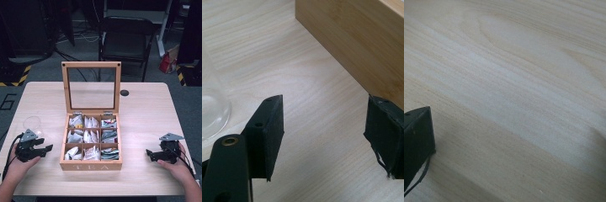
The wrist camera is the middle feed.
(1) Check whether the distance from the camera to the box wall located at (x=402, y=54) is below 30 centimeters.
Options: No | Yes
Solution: Yes
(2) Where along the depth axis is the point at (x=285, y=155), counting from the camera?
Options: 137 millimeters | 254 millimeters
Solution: 137 millimeters
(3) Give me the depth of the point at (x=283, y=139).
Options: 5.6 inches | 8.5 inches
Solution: 5.6 inches
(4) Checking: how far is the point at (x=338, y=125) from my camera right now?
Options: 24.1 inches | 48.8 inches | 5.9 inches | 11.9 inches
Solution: 5.9 inches
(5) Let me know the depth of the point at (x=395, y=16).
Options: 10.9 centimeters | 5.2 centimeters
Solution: 10.9 centimeters
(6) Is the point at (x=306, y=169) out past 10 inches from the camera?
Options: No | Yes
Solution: No
